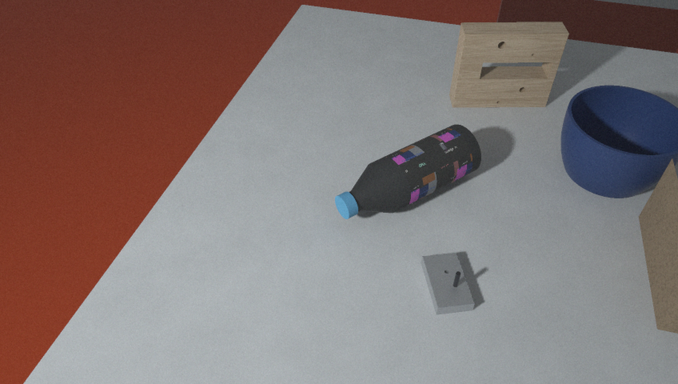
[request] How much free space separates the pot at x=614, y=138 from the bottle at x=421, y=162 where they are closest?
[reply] 10.8 cm.
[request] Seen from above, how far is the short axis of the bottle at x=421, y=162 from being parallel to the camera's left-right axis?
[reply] 57°.
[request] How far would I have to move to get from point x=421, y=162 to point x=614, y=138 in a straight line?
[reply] 30.2 cm.
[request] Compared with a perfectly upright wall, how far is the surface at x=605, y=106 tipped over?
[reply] 6°.
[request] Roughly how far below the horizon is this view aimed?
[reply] 45°.
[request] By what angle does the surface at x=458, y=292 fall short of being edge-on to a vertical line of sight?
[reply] 90°.
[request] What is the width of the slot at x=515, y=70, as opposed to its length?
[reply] 2.7 cm.
